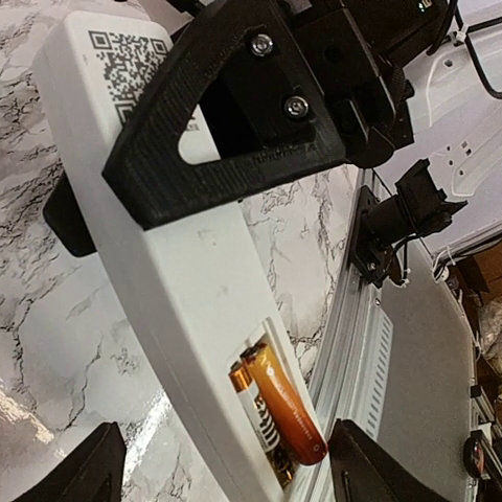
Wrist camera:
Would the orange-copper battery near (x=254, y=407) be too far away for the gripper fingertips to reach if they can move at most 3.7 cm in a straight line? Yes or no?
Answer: No
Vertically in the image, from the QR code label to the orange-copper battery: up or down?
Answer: Down
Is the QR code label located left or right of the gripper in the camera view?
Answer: Left
